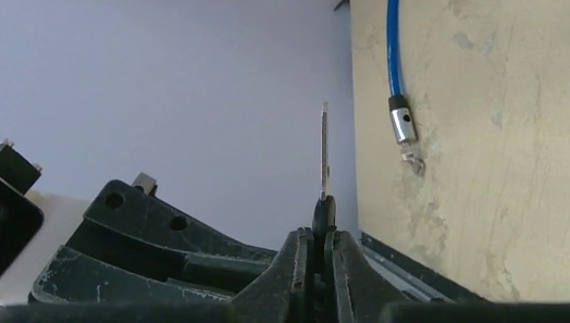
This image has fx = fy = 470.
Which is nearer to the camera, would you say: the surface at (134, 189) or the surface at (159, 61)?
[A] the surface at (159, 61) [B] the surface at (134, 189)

B

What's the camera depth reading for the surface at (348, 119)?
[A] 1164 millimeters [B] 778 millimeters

B

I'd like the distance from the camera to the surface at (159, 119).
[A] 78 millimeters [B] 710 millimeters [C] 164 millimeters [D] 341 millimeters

B

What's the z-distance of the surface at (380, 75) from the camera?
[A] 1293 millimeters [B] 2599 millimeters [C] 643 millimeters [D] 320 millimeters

C

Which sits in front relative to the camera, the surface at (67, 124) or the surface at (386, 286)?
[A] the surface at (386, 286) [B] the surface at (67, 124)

A

